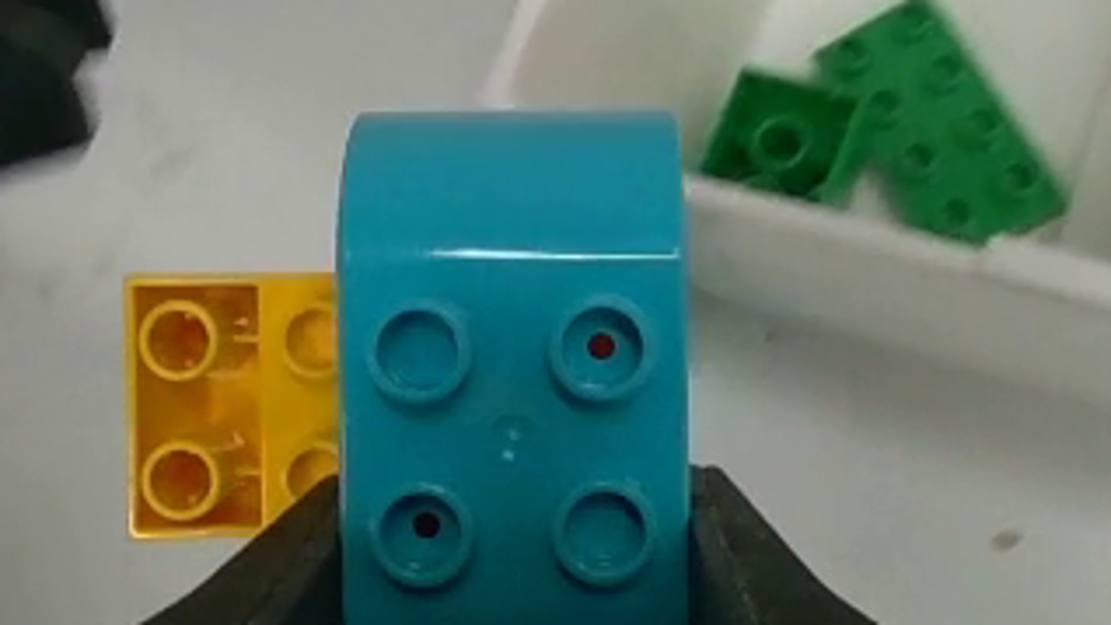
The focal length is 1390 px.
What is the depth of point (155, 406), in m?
0.161
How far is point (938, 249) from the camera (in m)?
0.228
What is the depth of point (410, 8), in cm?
38.6
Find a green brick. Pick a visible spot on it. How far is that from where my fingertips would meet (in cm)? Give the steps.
Where the fingertips would meet: at (528, 503), depth ≈ 14.9 cm
Green brick: at (791, 137), depth ≈ 32.2 cm
Ahead = object depth - fingertip depth = 32.2 - 14.9 = 17.3 cm
Right of the fingertips ≈ 5.5 cm
Down from the fingertips ≈ -6.3 cm
Straight-line distance = √(ahead² + right² + down²) = √(17.3² + 5.5² + (-6.3)²) = 19.2 cm
